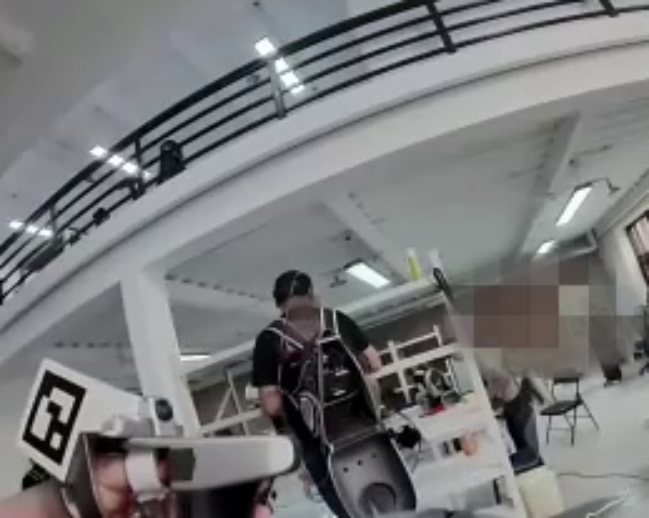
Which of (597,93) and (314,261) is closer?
(597,93)

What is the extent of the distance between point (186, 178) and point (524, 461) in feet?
10.17

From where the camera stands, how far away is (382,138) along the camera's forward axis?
90.46 inches

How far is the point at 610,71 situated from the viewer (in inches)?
72.46

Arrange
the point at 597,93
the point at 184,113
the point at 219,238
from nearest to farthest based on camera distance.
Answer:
1. the point at 597,93
2. the point at 219,238
3. the point at 184,113

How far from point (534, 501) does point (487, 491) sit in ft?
2.81

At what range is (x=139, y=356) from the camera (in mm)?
2719

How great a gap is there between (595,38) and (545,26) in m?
0.53

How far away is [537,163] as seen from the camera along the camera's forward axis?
10.601ft

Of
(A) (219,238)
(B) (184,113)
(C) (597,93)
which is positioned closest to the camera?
(C) (597,93)

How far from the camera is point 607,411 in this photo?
132.94 inches

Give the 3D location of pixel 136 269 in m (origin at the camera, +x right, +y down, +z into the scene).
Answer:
(-1.389, 0.045, 2.854)

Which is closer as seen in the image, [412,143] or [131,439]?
[131,439]

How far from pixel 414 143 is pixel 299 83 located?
46.08 inches

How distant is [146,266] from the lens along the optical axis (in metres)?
2.84

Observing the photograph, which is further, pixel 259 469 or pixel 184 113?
pixel 184 113

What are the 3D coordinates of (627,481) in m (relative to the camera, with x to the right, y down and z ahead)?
(2.086, 1.588, 1.788)

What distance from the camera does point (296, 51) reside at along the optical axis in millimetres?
2905

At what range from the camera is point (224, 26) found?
5.04m

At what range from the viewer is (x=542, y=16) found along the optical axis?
232.2 cm

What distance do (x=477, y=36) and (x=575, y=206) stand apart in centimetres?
234.5

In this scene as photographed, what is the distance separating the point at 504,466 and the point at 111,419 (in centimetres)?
213.3

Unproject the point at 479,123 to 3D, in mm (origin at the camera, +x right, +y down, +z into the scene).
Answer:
(885, -848, 2121)
